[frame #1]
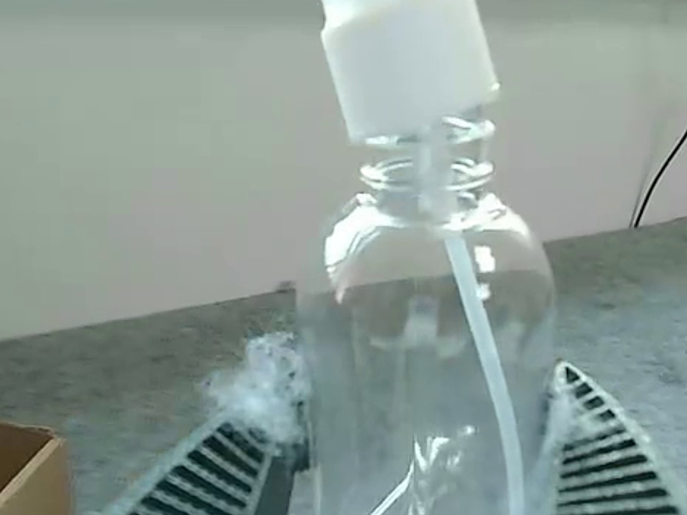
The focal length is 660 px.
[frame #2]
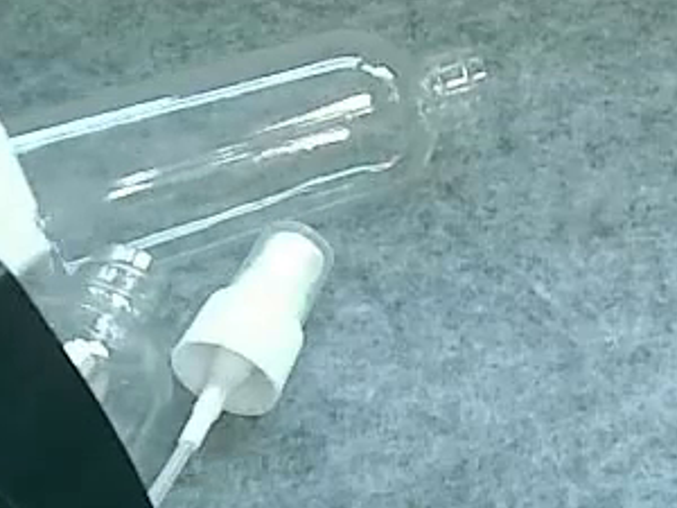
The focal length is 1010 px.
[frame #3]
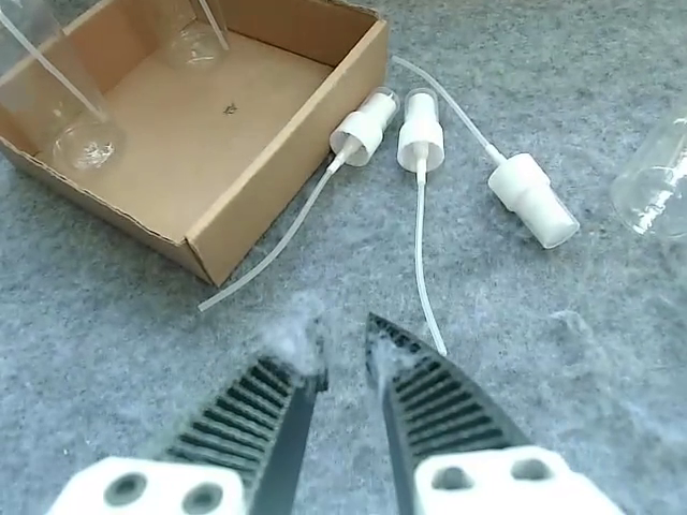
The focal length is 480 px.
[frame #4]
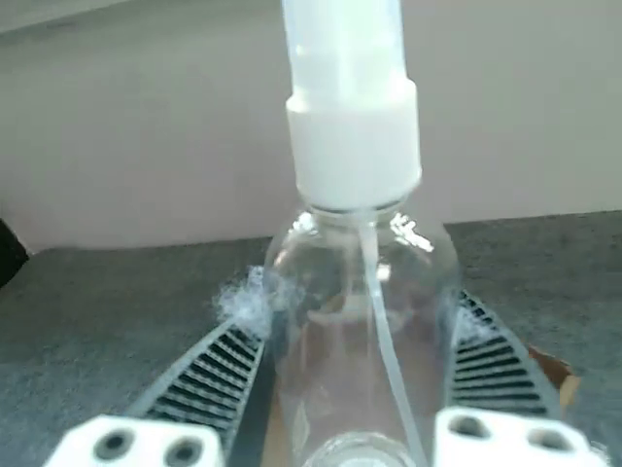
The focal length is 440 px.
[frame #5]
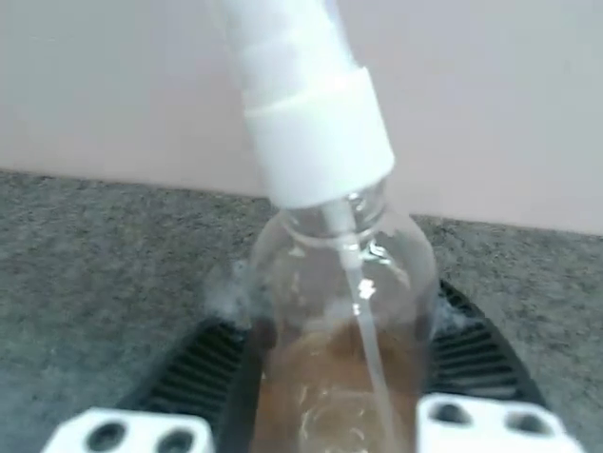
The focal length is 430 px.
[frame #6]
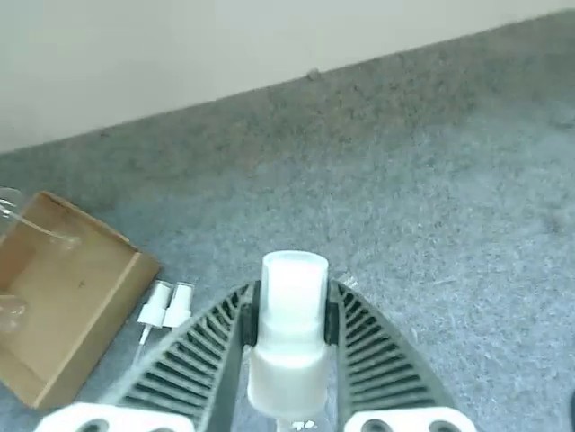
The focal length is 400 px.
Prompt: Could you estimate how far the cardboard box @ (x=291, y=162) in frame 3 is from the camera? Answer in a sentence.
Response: The camera sees the cardboard box @ (x=291, y=162) in frame 3 at a depth of 22.2 centimeters.

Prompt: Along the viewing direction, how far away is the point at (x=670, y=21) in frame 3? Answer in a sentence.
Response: Seen from the camera, the point at (x=670, y=21) in frame 3 lies at a depth of 29.4 centimeters.

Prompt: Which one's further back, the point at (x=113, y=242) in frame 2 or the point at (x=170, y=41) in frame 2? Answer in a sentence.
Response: Given the point at (x=113, y=242) in frame 2 and the point at (x=170, y=41) in frame 2, the farther one from the lens is the point at (x=170, y=41) in frame 2.

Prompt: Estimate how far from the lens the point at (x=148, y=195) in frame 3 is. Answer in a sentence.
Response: The depth of the point at (x=148, y=195) in frame 3 is 25.2 centimeters.

